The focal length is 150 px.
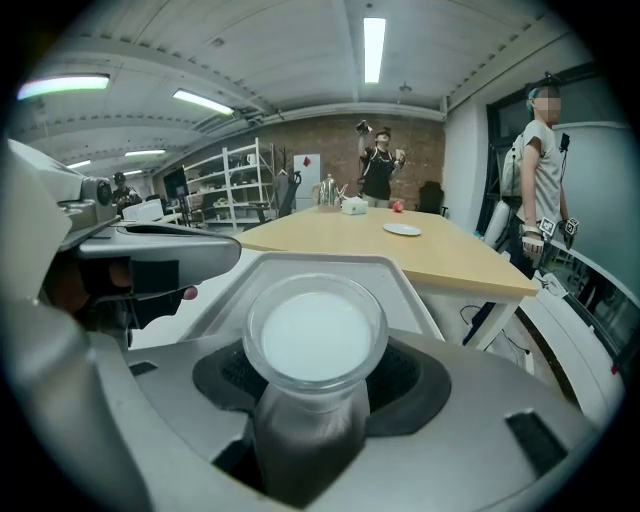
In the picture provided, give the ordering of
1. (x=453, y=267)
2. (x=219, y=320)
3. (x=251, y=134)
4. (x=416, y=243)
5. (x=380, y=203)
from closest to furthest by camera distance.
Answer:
1. (x=219, y=320)
2. (x=453, y=267)
3. (x=416, y=243)
4. (x=380, y=203)
5. (x=251, y=134)

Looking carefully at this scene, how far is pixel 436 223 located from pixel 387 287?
784 mm

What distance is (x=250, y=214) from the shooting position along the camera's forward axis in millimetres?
3919

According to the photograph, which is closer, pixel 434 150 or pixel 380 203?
pixel 380 203

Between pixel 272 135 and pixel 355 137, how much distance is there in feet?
6.368

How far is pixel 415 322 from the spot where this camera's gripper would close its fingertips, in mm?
135

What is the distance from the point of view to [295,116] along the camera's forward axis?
99.77 inches

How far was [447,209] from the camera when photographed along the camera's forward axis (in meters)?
2.385

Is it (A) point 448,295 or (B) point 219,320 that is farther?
(A) point 448,295

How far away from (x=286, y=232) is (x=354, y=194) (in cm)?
300.3

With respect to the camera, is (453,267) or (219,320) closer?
(219,320)

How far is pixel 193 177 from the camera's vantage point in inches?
142.23

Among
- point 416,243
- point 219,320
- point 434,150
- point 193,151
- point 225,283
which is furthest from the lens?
point 193,151

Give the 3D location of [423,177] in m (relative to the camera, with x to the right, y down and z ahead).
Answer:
(2.137, -1.547, 2.593)

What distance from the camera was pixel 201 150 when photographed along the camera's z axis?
353.6 cm

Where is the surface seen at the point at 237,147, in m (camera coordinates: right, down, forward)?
(-2.219, -2.811, 3.289)

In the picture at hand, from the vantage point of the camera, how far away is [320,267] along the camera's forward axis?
27.9cm

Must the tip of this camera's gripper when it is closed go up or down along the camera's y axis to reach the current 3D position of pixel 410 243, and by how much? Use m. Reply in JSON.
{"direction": "up", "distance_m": 0.081}

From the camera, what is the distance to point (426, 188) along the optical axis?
252.6 centimetres

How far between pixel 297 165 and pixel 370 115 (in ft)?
6.148

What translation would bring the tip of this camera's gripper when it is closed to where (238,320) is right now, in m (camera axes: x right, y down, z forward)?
(-0.094, 0.032, 0.058)

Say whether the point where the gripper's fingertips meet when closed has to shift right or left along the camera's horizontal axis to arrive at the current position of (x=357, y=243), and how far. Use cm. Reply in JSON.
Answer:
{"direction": "right", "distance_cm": 11.8}

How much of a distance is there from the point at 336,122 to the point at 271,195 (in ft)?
7.305

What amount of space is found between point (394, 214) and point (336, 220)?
45.9 cm

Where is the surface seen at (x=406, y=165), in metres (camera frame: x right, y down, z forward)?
(1.769, -1.779, 2.613)

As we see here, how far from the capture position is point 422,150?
94.02 inches

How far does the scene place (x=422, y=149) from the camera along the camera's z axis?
2378 mm
